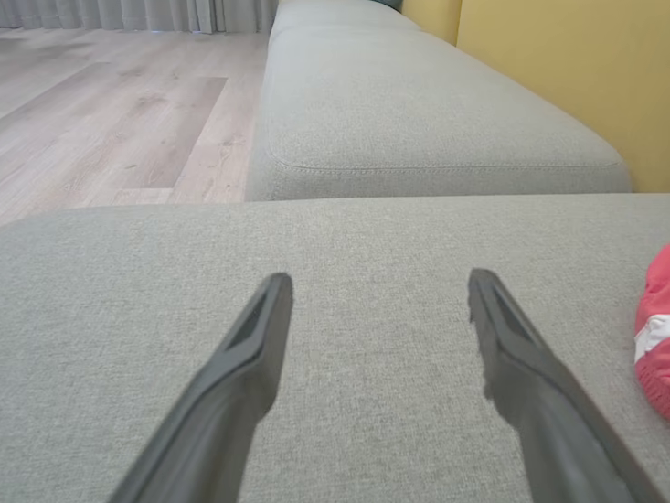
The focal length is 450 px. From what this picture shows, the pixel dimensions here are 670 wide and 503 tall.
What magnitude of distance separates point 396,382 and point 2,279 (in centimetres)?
28.0

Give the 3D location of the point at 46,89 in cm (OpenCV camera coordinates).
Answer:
(-124.5, -70.3, 200.6)

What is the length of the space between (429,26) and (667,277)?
1.75 metres

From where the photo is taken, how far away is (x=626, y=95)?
67.5cm

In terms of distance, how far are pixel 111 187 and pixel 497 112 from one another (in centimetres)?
101.7

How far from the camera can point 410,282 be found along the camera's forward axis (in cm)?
29.6

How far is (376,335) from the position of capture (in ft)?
0.84

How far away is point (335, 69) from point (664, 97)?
1.868ft

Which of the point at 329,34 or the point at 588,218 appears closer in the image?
the point at 588,218

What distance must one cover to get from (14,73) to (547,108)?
247.0cm

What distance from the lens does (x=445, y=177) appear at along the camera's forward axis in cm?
58.0

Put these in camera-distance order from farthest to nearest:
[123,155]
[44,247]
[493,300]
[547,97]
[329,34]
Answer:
[123,155] > [329,34] > [547,97] > [44,247] > [493,300]

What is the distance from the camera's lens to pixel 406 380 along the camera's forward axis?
229 mm

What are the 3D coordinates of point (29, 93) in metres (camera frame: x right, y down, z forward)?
(-1.277, -0.663, 1.950)

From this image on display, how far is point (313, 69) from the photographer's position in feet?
2.92

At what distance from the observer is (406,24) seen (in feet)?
5.41

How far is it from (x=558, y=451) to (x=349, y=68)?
89.8 centimetres

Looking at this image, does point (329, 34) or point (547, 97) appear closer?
point (547, 97)

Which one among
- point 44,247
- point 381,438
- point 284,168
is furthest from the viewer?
point 284,168

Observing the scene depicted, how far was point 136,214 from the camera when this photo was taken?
402 millimetres

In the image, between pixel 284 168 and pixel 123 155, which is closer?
pixel 284 168

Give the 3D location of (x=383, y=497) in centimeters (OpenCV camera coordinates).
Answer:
(2.0, 10.1, 18.2)

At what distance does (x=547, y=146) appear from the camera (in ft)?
2.01
